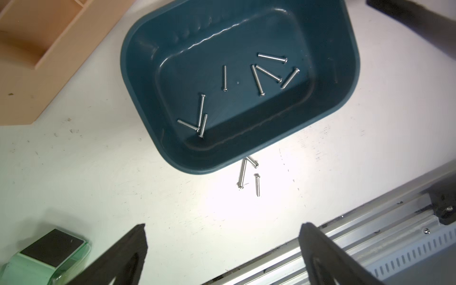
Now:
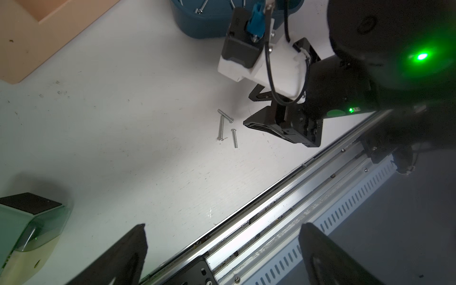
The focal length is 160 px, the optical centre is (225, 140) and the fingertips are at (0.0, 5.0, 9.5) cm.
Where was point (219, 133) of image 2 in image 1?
[240, 179]
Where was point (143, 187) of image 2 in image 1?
[156, 230]
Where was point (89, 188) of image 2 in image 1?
[106, 227]
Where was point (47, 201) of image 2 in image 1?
[70, 241]
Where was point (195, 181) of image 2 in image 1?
[209, 228]
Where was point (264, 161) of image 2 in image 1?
[291, 211]
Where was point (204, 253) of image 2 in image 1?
out of view
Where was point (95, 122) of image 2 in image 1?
[108, 163]
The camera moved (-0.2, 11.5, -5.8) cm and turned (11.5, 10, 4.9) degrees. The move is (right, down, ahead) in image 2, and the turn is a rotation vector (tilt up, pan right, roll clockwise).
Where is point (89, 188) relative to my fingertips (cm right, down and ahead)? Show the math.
In image 1: (106, 227)
Lens distortion: small
With the camera's turn undone = (106, 227) rotated by (-11.5, -10, -4.9) degrees = (40, 313)
Shift in y = 313 - 188 = 125 px
Pixels from centre = 313 - 140 = 173 px
Depth = (focal length × move down - pixels from centre × move ahead) / shift = (160 × 11.5 - 173 × (-5.8)) / 125 = (1840 - (-1003.4)) / 125 = 2843.4 / 125 = 22.7 cm
Right of the camera ≈ -19.3 cm
Down from the camera ≈ 6.4 cm
From the fingertips = (right, down, depth) - fingertips = (-19.3, 6.4, 22.7) - (0.0, 5.0, 9.5) = (-19.3, 1.4, 13.2) cm
Would closing now pinch that exact spot? no
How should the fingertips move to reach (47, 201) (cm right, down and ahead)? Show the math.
In image 1: (70, 241)
Lens distortion: small
With the camera's turn undone = (70, 241) rotated by (-11.5, -10, -4.9) degrees = (-26, 352)
Shift in y = 352 - 201 = 151 px
Pixels from centre = 352 - 140 = 212 px
Depth = (focal length × move down - pixels from centre × move ahead) / shift = (160 × 11.5 - 212 × (-5.8)) / 151 = (1840 - (-1229.6)) / 151 = 3069.6 / 151 = 20.3 cm
Right of the camera ≈ -22.7 cm
Down from the camera ≈ 7.3 cm
From the fingertips = (right, down, depth) - fingertips = (-22.7, 7.3, 20.3) - (0.0, 5.0, 9.5) = (-22.7, 2.3, 10.8) cm
Would closing now pinch that exact spot? no
